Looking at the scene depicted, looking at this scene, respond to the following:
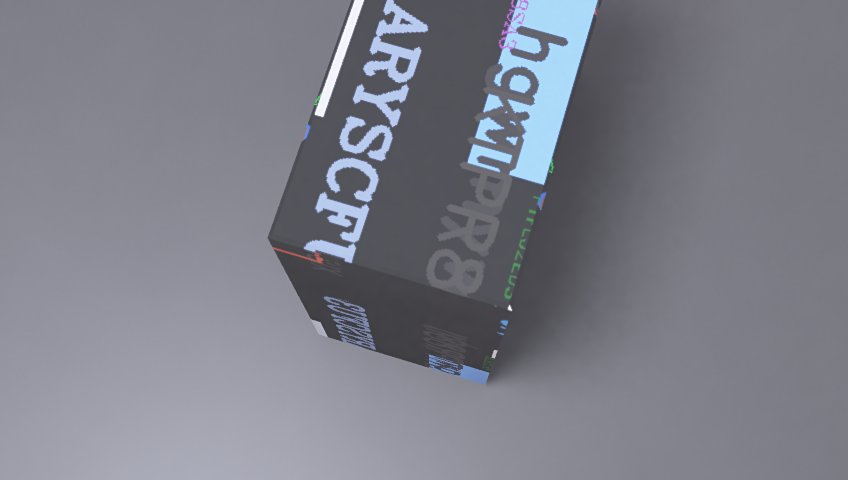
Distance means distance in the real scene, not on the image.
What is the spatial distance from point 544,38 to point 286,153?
11.3cm

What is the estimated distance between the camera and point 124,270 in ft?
0.949

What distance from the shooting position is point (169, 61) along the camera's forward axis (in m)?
0.304

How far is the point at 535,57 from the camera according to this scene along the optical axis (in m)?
0.201

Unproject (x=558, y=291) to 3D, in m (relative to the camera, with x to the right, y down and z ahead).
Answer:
(0.034, 0.013, 0.287)

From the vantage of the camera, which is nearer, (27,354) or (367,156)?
(367,156)

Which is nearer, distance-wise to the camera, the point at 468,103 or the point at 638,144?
the point at 468,103

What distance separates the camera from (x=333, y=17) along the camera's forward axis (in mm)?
307

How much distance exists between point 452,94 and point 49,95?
148mm

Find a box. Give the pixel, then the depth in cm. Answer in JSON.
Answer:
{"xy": [429, 172], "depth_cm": 19.5}

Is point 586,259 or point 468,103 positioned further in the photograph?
point 586,259

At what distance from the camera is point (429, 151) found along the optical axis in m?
0.196

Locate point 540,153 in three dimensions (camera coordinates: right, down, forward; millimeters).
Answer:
(20, -15, 196)

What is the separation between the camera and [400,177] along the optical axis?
0.195 meters

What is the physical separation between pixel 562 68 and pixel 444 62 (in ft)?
0.069

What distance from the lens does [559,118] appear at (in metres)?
0.198

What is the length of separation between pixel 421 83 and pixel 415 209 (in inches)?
0.92

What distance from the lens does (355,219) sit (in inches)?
7.60
